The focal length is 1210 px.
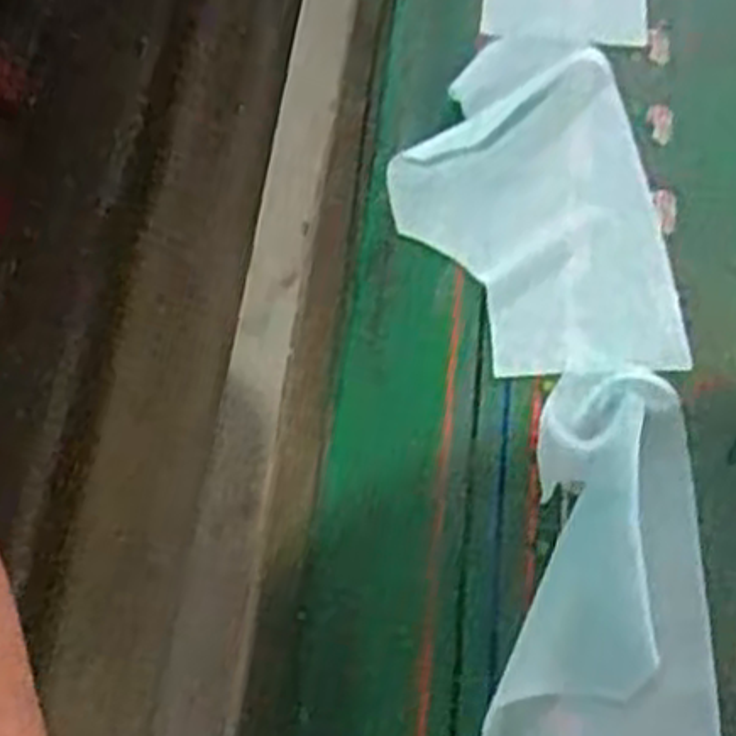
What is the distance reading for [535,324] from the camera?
2.284 feet

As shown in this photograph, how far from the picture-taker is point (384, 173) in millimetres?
766

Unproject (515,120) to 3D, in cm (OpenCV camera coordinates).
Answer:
(9.3, -15.3, 79.8)

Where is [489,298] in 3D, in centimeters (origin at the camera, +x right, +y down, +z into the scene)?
(7.0, -3.8, 70.6)

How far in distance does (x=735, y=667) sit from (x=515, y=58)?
45.1 cm

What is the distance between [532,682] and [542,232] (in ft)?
0.94

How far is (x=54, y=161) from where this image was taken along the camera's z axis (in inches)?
60.19

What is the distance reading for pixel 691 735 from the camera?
54.1 cm

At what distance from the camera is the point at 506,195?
75.4 cm

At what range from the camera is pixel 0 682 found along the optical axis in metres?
0.37

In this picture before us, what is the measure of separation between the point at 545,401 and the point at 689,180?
0.20m

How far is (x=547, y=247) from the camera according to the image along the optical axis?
28.40 inches

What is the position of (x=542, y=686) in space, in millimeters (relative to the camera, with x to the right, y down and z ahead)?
(82, 150, 557)

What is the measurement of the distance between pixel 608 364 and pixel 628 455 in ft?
0.28

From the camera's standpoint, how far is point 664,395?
66.5 centimetres

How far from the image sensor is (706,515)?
2.045ft
